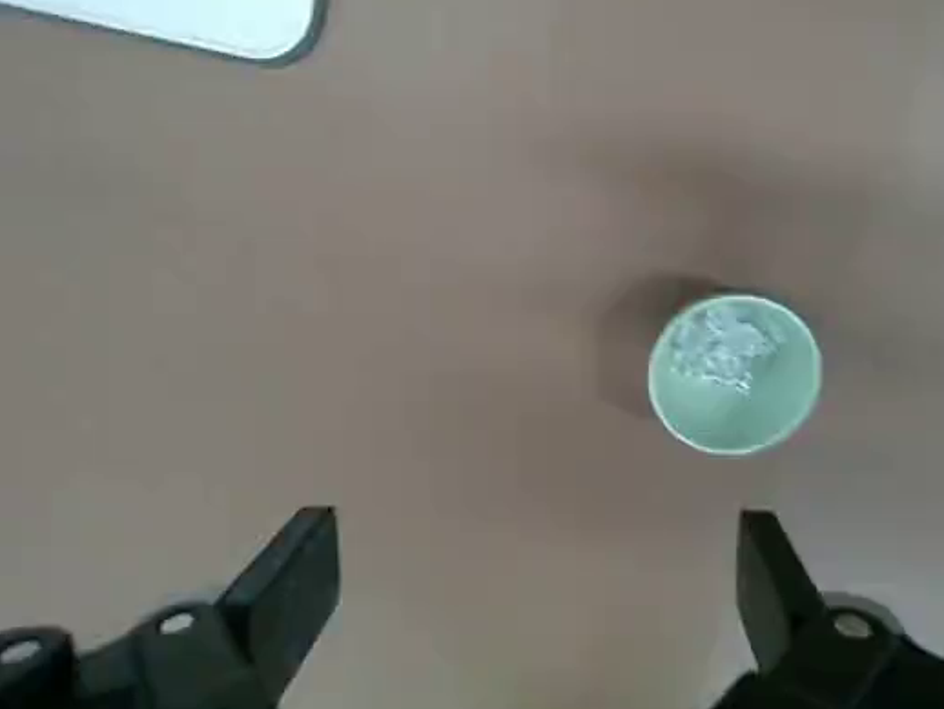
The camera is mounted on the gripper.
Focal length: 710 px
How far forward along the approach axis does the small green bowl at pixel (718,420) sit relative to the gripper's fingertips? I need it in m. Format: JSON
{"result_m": 0.364}
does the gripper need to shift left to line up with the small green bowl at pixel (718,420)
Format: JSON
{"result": false}
